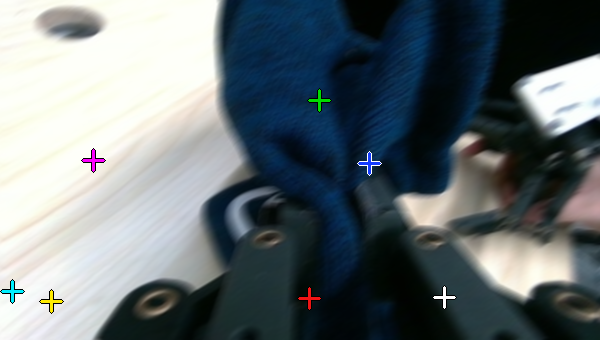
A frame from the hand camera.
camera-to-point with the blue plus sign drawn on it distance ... 9 cm
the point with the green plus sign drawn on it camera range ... 9 cm
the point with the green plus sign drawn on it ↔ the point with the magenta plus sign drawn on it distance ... 21 cm
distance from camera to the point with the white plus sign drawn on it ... 5 cm
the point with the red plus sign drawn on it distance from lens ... 8 cm
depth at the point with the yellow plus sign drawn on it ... 18 cm
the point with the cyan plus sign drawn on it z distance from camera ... 17 cm
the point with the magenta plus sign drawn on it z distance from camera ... 23 cm
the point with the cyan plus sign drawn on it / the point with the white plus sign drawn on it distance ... 22 cm
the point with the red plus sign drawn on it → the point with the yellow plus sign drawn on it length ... 17 cm
